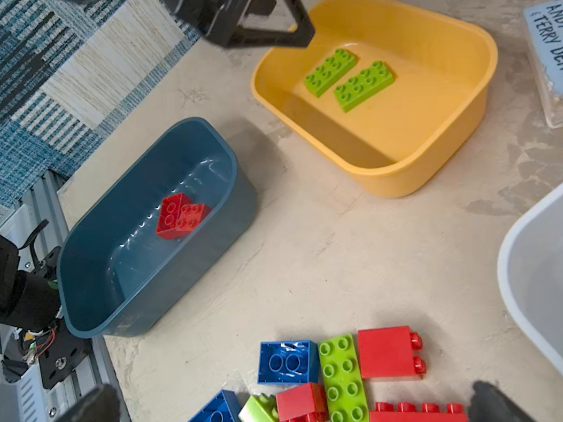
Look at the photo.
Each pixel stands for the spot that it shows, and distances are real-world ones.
From the point at [495, 85] to the point at [222, 326] it is 36 cm.
The estimated depth of the point at [53, 290] from the camera is 49 cm.
The picture puts the point at [422, 190] at a depth of 34 cm.
The distance of the point at [497, 20] from the point at [422, 190] is about 21 cm.
Going straight from the point at [540, 205] to the point at [53, 290] covers 54 cm.
